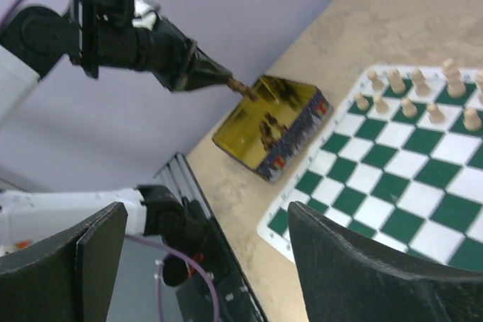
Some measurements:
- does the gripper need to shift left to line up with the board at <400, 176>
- no
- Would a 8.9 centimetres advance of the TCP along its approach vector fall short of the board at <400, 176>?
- yes
